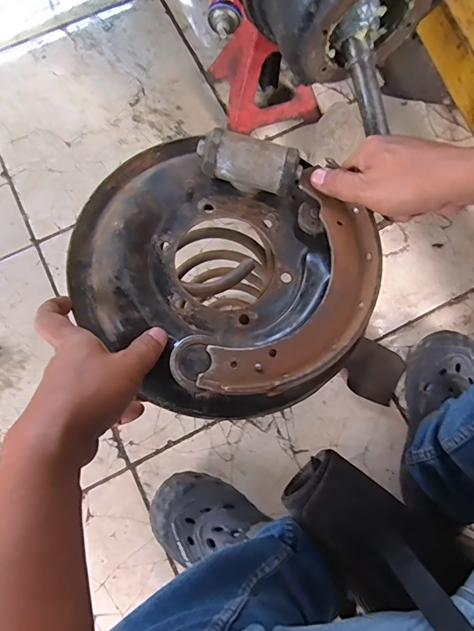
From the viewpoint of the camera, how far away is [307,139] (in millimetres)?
769

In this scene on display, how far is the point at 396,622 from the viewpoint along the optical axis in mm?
345

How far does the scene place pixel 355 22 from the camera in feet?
1.410

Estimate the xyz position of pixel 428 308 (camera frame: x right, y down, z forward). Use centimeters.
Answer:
(31.3, -1.1, 67.8)

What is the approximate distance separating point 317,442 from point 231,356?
0.375 meters

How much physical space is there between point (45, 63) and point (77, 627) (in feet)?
2.947

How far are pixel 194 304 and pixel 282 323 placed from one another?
0.079 meters

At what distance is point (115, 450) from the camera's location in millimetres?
630

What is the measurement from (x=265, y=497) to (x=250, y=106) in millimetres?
640

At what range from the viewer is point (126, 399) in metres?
0.271

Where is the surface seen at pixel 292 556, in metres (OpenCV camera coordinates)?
(0.062, 0.267, 0.456)

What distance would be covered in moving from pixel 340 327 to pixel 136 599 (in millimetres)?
514

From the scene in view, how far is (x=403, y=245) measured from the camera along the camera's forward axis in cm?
71.1

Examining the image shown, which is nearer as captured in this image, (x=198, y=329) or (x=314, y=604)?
(x=198, y=329)

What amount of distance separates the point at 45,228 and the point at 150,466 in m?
0.436

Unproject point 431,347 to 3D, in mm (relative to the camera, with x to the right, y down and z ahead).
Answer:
(293, 49, 625)

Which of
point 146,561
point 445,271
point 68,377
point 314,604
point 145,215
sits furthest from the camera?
point 445,271

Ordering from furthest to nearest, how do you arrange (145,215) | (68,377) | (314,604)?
(314,604)
(145,215)
(68,377)

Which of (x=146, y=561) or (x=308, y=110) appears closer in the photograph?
(x=146, y=561)

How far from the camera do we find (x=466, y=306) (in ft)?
2.252

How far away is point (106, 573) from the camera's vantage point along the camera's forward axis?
1.967 ft

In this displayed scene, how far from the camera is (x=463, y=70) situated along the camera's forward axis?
24.34 inches

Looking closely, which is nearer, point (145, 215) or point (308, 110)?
point (145, 215)
